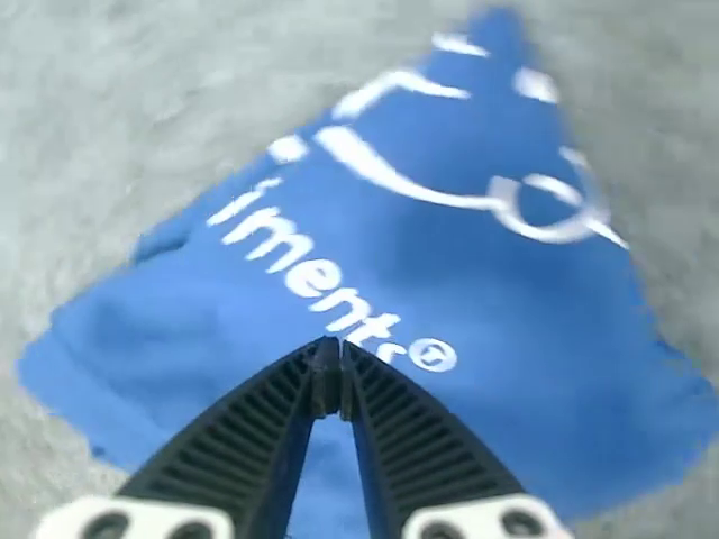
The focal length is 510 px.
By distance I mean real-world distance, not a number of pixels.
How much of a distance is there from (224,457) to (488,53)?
0.405 ft

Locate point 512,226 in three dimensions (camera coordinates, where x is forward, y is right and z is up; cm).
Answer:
(15.5, 4.4, 1.3)

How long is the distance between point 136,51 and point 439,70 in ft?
0.283

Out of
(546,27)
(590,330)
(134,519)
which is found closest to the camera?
(134,519)

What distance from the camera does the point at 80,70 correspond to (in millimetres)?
146

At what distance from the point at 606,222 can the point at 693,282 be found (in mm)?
37

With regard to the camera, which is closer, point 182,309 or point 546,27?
point 546,27

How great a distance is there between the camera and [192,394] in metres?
0.172

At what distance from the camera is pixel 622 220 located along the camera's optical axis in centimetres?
15.9

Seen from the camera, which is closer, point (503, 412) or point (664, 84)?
point (664, 84)

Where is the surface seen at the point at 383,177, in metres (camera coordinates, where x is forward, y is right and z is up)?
(0.152, 0.004, 0.028)

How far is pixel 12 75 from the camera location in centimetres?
14.6

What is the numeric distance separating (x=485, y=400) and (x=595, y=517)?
0.248 ft

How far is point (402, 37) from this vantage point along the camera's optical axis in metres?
0.143

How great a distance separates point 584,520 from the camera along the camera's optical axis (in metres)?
0.195

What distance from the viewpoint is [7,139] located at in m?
0.152

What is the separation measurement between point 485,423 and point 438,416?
0.076 m

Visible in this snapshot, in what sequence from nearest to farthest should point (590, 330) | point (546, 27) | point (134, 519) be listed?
point (134, 519)
point (546, 27)
point (590, 330)

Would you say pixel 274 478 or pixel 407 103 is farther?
pixel 407 103

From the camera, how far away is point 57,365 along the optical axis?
0.172 metres

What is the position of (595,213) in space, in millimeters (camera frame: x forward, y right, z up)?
(156, 69, 17)

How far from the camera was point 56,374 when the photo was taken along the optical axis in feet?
0.568
